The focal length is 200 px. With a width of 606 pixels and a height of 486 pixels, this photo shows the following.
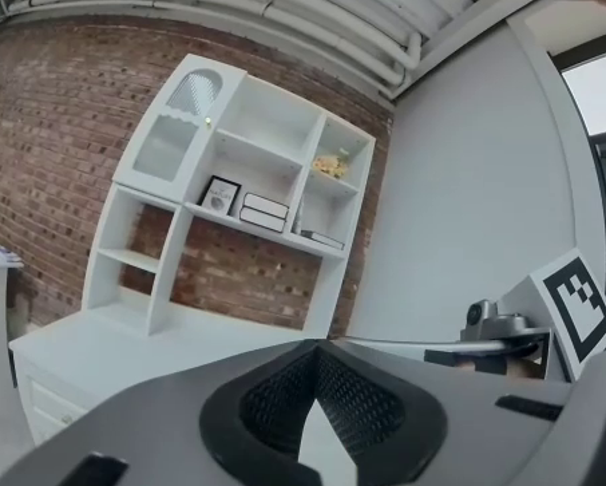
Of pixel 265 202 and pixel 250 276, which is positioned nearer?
pixel 265 202

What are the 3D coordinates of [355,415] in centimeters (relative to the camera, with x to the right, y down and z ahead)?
(2.1, 7.4, 6.9)

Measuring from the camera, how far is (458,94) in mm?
870

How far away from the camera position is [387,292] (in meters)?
1.053

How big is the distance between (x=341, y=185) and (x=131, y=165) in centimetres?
89.5

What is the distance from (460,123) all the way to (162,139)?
145.5 centimetres

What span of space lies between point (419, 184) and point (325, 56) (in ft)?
3.582

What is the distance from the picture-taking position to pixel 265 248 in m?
1.107

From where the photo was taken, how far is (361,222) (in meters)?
1.314

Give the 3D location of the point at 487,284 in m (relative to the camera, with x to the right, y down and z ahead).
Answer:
(0.684, 0.159, 0.581)

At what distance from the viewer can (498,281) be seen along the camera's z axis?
0.545m

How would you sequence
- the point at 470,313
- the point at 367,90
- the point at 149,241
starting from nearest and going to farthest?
the point at 470,313 → the point at 149,241 → the point at 367,90

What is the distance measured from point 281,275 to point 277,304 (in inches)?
6.67

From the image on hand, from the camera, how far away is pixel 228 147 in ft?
2.834

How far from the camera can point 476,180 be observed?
715 millimetres

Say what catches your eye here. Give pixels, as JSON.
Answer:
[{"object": "drawer fronts", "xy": [42, 403]}]

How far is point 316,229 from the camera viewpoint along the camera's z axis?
1.124 metres

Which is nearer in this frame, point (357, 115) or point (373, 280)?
point (373, 280)
